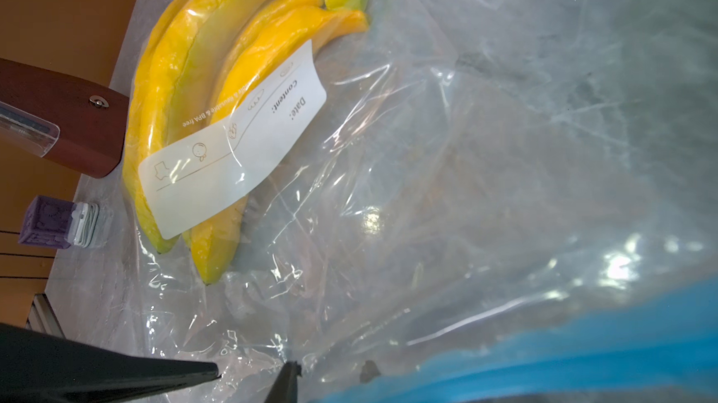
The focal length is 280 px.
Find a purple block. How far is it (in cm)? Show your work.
Pixel: (46, 222)
Edge pixels: (43, 246), (49, 197)
Size in pixels = √((49 - 43)² + (246 - 197)²) = 49 px
True size ≈ 7.1 cm
Distance from the camera = focal length × true size / size in pixels = 280 × 7.1 / 49 = 40.6 cm
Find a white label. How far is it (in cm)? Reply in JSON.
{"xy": [237, 148], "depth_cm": 15.9}
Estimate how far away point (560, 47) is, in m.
0.115
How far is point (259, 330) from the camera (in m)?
0.179
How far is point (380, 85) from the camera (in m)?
0.162
